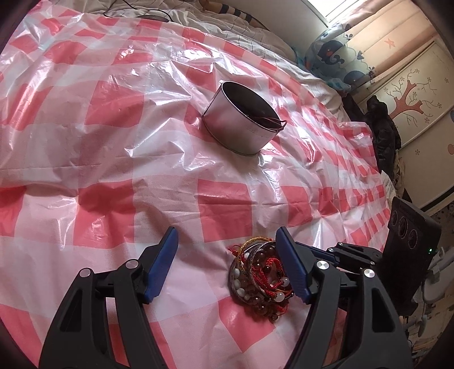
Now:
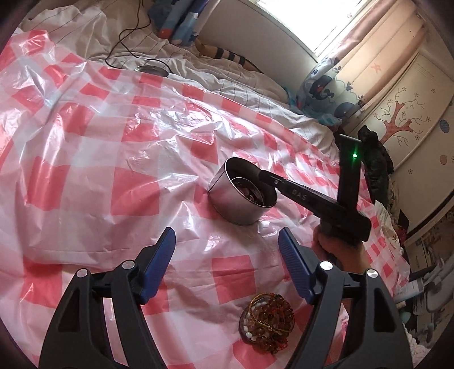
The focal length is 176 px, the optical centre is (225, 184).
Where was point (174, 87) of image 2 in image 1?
[173, 30]
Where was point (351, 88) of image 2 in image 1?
[362, 58]
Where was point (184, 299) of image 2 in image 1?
[156, 227]
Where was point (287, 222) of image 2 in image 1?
[293, 161]
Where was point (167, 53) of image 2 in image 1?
[169, 6]
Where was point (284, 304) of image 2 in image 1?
hidden
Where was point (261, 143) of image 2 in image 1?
[265, 85]
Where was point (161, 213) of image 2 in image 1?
[142, 123]
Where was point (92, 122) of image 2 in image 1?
[82, 53]
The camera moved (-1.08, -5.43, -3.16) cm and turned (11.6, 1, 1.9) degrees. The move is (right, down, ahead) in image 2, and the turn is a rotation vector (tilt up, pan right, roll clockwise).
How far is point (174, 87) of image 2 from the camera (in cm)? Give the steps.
In image 1: (173, 30)
Lens distortion: too large to triangulate
Depth ≈ 37.1 cm
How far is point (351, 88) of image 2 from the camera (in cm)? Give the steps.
In image 1: (362, 58)
Lens distortion: too large to triangulate
Depth ≈ 93.9 cm
